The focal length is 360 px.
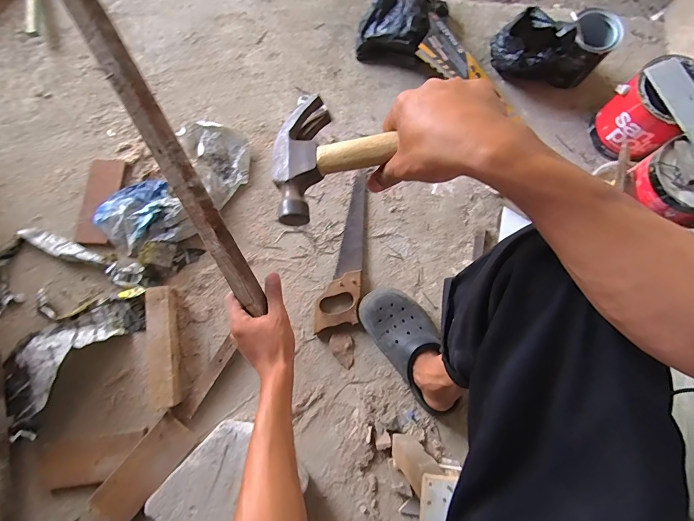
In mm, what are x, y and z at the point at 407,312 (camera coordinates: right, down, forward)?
(119, 103, 719)

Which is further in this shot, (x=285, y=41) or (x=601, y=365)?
(x=285, y=41)

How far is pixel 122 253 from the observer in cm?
80.5

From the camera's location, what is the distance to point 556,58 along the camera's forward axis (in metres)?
0.750

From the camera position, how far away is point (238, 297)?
478 mm

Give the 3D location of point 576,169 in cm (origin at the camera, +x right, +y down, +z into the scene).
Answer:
(15.3, -6.1, 24.2)

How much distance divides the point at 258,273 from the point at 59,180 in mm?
529

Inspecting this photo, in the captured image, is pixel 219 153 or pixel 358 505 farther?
pixel 219 153

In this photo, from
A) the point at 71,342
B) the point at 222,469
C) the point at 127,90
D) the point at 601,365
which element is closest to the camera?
the point at 601,365

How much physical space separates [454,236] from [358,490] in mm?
556

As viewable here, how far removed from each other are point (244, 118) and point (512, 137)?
76.2 centimetres

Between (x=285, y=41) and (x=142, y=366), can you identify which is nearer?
(x=142, y=366)

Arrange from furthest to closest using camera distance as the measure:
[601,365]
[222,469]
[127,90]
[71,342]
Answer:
1. [71,342]
2. [222,469]
3. [127,90]
4. [601,365]

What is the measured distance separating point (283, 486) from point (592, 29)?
3.371ft

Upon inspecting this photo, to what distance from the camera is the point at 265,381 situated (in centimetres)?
43.7

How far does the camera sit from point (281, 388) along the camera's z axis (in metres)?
0.424

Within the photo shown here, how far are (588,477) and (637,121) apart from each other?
71.3 cm

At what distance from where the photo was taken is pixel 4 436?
28.11 inches

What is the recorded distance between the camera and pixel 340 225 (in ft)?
2.666

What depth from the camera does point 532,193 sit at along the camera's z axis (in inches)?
9.69

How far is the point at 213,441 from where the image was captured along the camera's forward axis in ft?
2.192

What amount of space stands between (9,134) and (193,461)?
2.932ft

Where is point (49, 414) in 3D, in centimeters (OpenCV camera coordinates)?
(-58.9, 30.5, 71.4)
